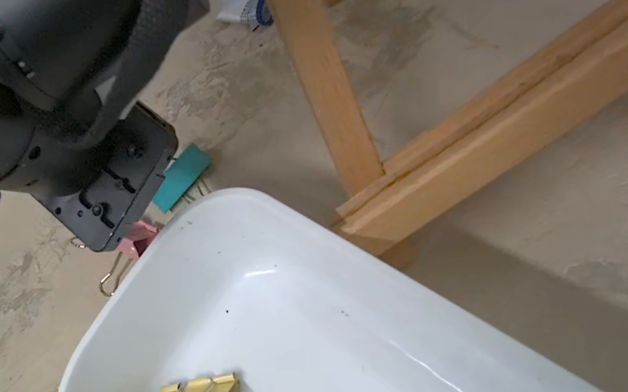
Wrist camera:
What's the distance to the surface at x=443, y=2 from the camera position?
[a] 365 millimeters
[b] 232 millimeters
a

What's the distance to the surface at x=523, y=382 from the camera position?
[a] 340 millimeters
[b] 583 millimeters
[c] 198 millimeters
c

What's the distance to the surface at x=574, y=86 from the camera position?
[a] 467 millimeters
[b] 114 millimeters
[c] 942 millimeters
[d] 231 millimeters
d

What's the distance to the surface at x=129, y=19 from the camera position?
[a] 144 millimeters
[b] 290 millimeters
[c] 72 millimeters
a

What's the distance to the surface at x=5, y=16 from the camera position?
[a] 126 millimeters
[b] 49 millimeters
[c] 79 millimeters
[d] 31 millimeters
a

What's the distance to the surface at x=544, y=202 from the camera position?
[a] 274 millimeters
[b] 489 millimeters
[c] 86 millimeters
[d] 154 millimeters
a

